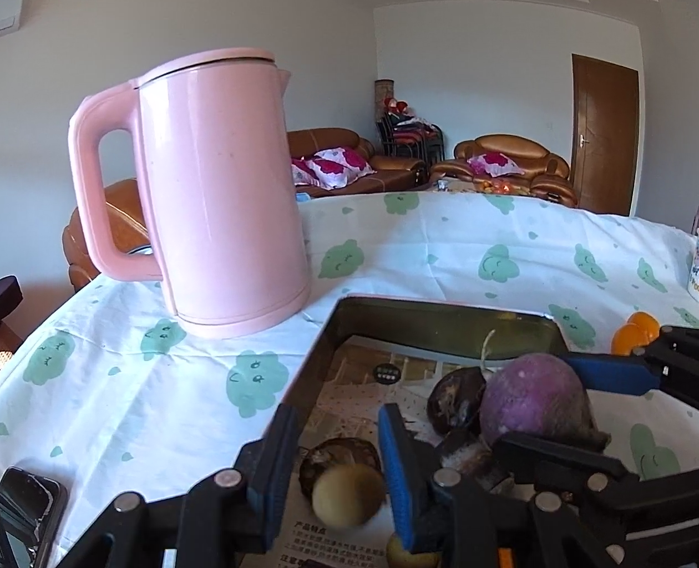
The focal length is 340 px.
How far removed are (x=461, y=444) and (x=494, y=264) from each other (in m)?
0.276

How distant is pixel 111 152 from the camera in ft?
5.706

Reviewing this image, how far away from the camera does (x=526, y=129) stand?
3.451 meters

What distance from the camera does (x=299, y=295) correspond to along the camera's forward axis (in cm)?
30.1

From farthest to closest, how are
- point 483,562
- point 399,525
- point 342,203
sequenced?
point 342,203
point 399,525
point 483,562

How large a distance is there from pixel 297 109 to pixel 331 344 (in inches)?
134.96

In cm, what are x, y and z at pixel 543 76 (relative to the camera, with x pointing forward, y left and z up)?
(304.0, -232.2, 258.7)

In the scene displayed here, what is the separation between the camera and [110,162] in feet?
5.737

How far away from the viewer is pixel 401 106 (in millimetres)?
3886

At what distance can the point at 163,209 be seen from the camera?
22.9 centimetres

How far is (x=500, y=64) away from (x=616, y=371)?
4.551 metres

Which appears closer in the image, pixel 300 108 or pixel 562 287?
pixel 562 287

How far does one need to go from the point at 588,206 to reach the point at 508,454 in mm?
4550

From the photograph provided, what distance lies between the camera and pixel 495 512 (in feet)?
0.205

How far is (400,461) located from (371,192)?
2.683m

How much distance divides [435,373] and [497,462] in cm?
10.4

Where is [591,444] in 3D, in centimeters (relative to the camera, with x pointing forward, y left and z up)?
(10.3, -10.2, -6.2)

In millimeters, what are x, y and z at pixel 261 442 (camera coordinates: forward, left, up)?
(91, 26, -47)

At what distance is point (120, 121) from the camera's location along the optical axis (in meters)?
0.193

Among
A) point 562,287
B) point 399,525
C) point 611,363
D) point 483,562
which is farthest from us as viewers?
point 562,287

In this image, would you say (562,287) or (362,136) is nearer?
(562,287)

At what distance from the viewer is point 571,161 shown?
3316 mm
